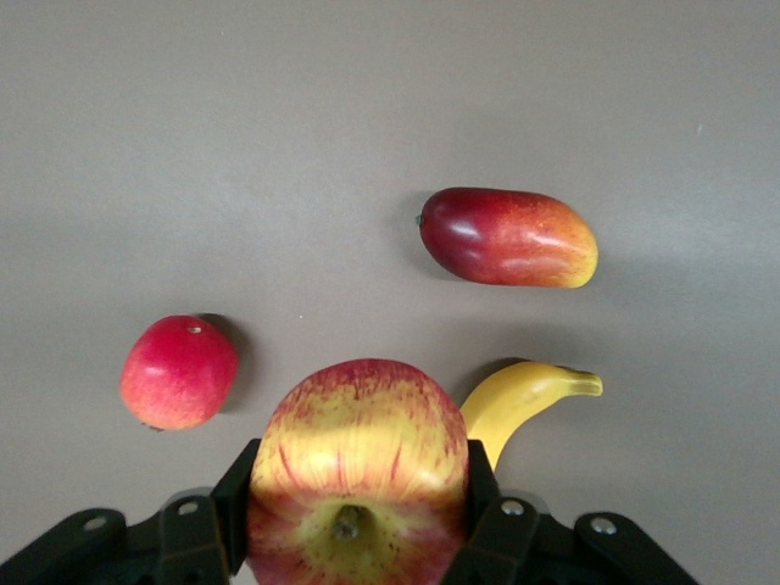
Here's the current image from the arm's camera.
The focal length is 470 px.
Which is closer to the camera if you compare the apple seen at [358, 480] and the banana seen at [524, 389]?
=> The apple.
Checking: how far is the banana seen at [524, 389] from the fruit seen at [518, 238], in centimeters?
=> 11.0cm.
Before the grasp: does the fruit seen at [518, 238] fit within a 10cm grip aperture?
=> Yes.
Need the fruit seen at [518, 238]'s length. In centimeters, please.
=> 11.5cm.
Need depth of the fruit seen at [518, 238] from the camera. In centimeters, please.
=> 29.6cm.
